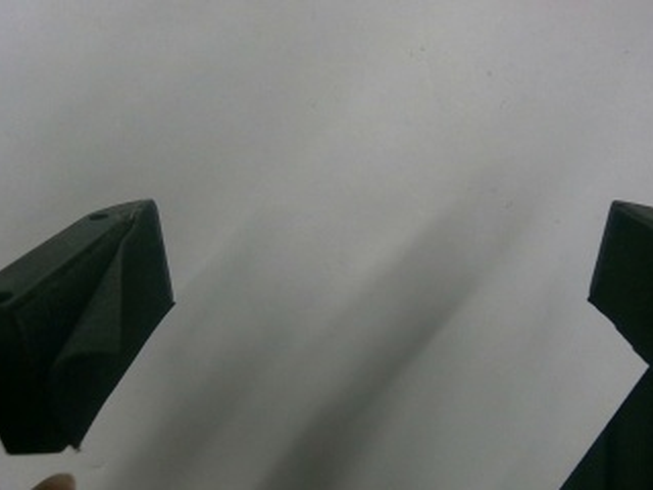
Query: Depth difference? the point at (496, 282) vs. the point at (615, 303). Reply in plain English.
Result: Close to 0.047 metres.
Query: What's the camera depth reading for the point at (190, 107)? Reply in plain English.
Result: Its depth is about 0.118 metres.
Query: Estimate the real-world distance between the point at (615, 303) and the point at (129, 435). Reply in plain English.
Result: Estimated: 0.120 metres.
